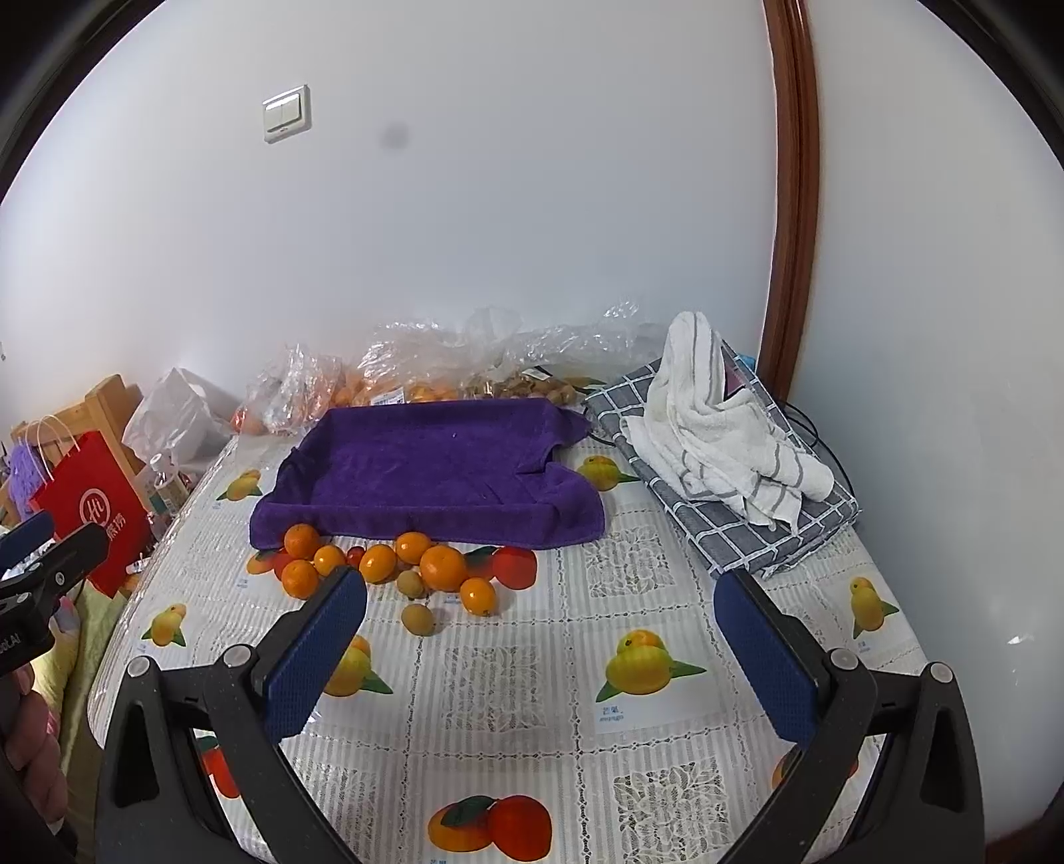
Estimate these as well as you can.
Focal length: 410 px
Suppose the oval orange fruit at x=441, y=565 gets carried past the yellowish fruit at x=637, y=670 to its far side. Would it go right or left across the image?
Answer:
right
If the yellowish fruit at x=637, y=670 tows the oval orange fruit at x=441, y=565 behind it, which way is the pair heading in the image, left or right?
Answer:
right
